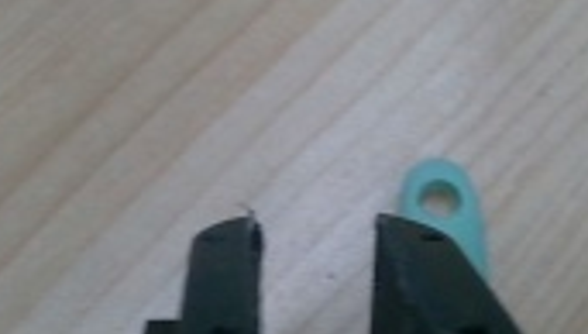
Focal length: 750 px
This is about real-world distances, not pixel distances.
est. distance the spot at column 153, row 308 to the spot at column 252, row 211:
3cm.
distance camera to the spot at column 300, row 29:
16cm.
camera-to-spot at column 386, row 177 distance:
15cm.
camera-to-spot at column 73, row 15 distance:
17cm.
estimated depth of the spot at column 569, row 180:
15cm.
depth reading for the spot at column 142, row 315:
14cm.
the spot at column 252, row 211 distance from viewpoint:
15cm.
